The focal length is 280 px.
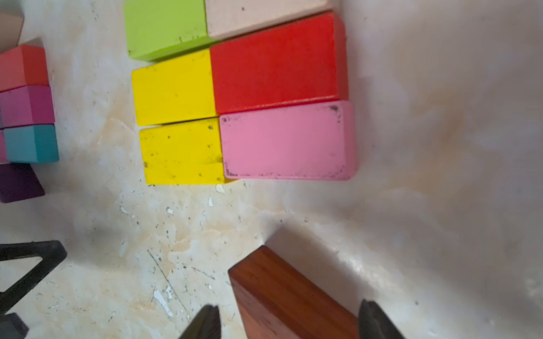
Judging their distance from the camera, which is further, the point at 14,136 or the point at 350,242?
the point at 14,136

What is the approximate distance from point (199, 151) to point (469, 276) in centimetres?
12.8

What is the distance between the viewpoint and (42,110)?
0.241 m

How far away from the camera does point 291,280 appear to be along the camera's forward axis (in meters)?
0.135

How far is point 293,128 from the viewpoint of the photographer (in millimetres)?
117

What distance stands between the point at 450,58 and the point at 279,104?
66 millimetres

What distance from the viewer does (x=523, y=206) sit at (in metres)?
0.091

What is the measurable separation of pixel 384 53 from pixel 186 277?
0.167m

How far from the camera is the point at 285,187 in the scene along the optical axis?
0.460 ft

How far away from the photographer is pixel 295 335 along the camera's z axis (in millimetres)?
111

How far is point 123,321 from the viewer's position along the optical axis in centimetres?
23.4

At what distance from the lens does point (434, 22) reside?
3.83 inches

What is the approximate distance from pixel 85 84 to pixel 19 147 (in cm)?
9.5

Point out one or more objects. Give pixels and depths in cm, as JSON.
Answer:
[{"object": "purple triangle", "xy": [12, 182], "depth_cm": 26.4}, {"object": "brown triangle", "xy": [291, 317], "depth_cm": 11.7}]

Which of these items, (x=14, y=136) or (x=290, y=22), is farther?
(x=14, y=136)

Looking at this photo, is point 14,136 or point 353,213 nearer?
point 353,213

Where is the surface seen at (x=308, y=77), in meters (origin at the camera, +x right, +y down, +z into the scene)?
(0.015, -0.035, 0.111)

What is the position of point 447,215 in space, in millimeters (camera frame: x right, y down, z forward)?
(68, 16, 104)
